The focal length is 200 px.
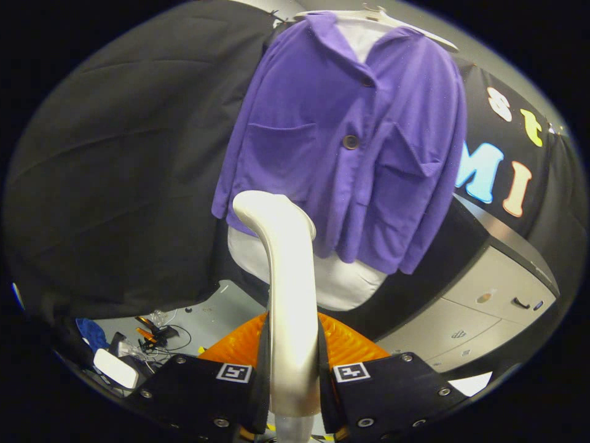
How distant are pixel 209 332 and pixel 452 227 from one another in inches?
56.88

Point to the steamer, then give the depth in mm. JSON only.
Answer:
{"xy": [286, 277], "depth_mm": 126}

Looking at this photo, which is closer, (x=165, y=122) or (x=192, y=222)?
(x=165, y=122)

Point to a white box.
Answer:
[115,367]

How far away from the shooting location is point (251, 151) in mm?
299

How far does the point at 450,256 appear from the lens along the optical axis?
0.296 metres

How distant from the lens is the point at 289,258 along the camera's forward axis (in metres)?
0.134

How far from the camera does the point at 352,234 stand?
267 mm

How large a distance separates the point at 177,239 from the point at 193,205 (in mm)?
201

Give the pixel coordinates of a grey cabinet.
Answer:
[483, 308]

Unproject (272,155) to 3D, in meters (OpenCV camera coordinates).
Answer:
(-0.034, -0.114, 0.290)

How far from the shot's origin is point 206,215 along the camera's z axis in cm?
86.2

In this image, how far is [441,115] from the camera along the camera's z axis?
0.647 ft

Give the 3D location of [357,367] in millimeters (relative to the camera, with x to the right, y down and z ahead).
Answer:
(27, 70, 61)

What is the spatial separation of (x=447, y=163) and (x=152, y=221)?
93.4cm

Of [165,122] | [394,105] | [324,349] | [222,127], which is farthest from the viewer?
[222,127]

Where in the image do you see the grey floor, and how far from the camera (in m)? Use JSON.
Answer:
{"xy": [212, 310], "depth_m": 1.198}

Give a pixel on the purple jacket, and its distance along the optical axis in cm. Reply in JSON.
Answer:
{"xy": [348, 141], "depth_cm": 24.5}

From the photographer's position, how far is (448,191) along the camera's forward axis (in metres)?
0.250

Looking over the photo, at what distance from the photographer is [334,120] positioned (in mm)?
251

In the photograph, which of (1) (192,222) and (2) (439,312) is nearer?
(2) (439,312)

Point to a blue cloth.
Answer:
(91, 332)

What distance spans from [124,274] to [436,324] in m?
1.173
